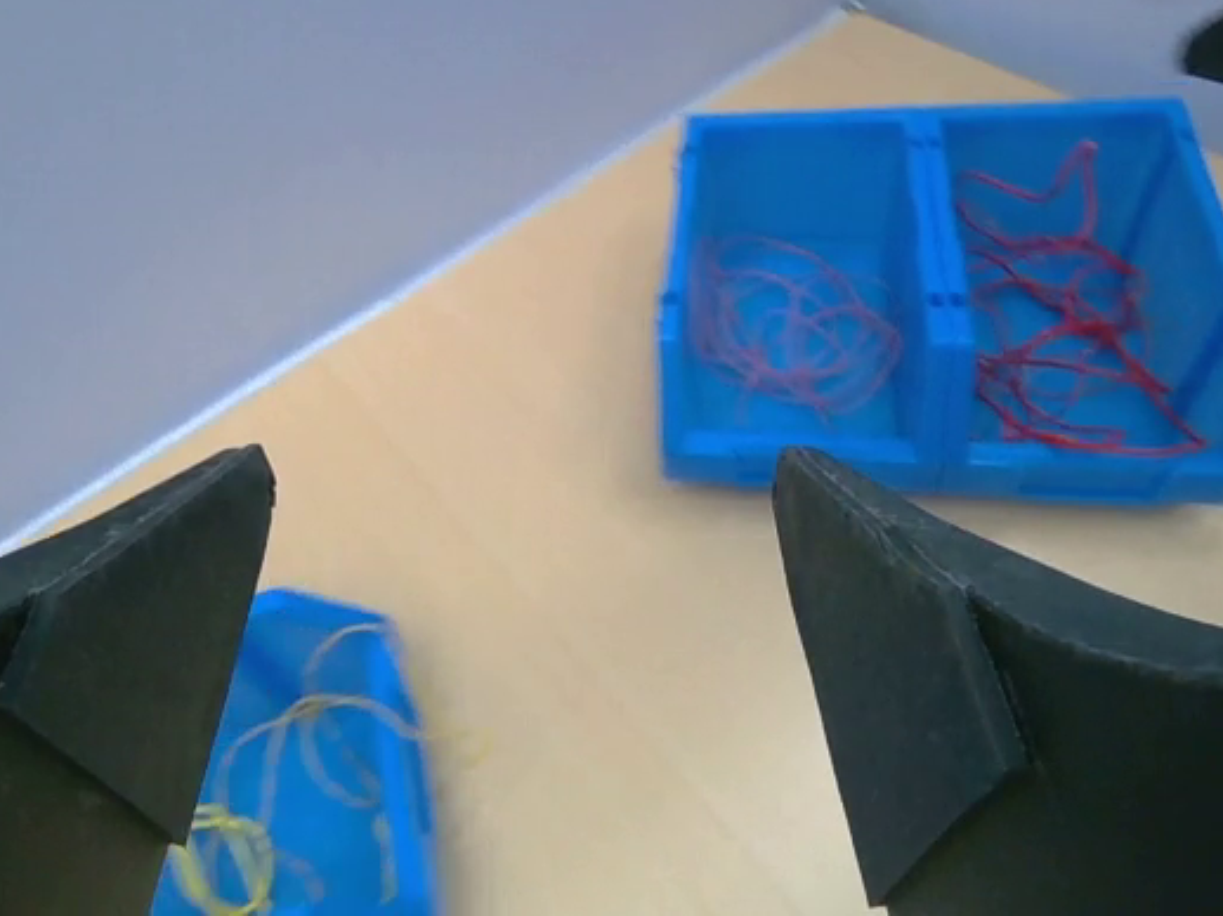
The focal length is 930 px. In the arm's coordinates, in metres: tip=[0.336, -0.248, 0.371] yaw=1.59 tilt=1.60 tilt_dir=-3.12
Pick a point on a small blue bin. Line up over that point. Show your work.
Small blue bin: pixel (317, 827)
Where the gripper would land: (680, 910)
Gap right in the picture: about -0.179 m
Gap up in the picture: about 0.040 m
Picture right, in the arm's axes = (cos(yaw), sin(yaw)) = (cos(1.59), sin(1.59)) = (-0.019, 1.000)
Picture up, in the arm's axes = (-sin(yaw), cos(yaw)) = (-1.000, -0.019)
Move = gap right * picture right + gap up * picture up = -0.179 * (-0.019, 1.000) + 0.040 * (-1.000, -0.019) = (-0.037, -0.180) m
Goal = tip + move = (0.336, -0.248) + (-0.037, -0.180) = (0.299, -0.428) m
Distance to move = sqrt((-0.037)^2 + (-0.180)^2) = 0.184 m
Lined up before moving (within 0.02 m)? 0.184 >= 0.02, so no
